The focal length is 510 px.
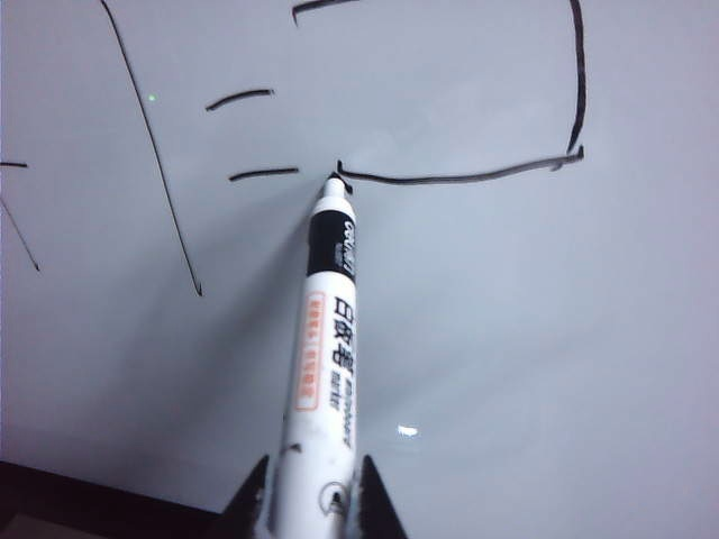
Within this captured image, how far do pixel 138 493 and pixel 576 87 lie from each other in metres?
0.44

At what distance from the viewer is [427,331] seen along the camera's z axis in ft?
0.71

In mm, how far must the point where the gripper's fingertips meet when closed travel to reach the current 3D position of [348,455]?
6

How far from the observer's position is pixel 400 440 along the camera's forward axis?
0.27m

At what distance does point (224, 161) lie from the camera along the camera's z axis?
19.2 centimetres

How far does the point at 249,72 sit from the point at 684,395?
20.0 centimetres

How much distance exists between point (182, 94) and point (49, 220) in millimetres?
111

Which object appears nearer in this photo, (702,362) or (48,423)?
(702,362)

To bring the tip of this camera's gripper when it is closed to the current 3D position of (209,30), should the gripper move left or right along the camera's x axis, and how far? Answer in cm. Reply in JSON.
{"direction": "left", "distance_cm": 4.1}

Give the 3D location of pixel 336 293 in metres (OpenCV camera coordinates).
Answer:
(-0.007, 0.006, 0.127)

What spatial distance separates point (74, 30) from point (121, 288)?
4.90 inches

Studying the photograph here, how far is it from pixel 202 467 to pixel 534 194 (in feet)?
0.99

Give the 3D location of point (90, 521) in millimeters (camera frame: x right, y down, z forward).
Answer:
(-225, 207, 418)

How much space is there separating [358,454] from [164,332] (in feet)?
0.41

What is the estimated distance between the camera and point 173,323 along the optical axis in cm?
26.3

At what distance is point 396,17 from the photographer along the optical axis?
0.14 m

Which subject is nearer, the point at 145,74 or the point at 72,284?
the point at 145,74

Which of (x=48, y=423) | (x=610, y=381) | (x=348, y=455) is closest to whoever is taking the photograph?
(x=348, y=455)

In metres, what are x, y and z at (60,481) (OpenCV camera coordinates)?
(-0.269, 0.187, 0.449)

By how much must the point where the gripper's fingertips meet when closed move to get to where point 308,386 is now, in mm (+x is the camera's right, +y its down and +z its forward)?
(-3, -12, 10)

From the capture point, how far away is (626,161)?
152 mm

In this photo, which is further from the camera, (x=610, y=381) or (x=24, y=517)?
(x=24, y=517)

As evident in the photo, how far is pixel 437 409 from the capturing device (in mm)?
246

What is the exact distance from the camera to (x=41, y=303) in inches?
11.30

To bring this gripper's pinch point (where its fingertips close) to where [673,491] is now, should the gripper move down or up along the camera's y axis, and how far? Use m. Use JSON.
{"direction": "down", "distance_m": 0.066}

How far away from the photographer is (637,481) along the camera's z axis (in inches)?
9.40

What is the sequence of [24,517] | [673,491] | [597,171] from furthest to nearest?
[24,517] > [673,491] > [597,171]
